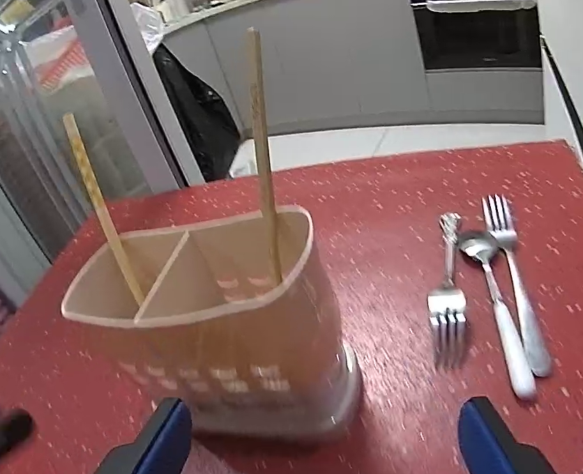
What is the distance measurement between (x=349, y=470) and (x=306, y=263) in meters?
0.140

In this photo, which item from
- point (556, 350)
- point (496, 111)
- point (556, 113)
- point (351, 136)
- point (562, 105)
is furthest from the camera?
point (351, 136)

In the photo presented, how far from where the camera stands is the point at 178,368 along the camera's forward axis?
9.09 inches

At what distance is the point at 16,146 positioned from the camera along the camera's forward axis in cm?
97.4

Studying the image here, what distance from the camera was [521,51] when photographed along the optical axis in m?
1.514

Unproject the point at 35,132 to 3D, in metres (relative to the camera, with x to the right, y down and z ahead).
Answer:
(-0.556, -0.244, 0.797)

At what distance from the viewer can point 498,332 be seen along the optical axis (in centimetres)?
28.4

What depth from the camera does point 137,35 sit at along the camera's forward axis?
600 mm

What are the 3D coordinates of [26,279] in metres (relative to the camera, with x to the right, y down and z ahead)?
(-0.836, 0.105, 1.166)

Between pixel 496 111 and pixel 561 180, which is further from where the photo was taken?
pixel 496 111

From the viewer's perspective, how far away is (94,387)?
0.370 meters

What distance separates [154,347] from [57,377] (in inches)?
10.64

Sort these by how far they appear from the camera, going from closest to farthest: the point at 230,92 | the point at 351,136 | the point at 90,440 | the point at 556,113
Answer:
the point at 90,440 → the point at 556,113 → the point at 351,136 → the point at 230,92

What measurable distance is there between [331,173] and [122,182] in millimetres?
545

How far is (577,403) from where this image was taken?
215mm

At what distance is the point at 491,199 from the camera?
398mm

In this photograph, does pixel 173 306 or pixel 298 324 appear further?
pixel 173 306

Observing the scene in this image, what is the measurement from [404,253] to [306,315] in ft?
0.686

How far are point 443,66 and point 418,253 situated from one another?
5.399ft

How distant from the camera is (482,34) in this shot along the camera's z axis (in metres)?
1.547

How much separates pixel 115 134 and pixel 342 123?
1.477m

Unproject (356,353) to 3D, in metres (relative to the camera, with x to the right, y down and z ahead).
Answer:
(0.049, 0.087, 0.311)

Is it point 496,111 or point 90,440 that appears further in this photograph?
point 496,111
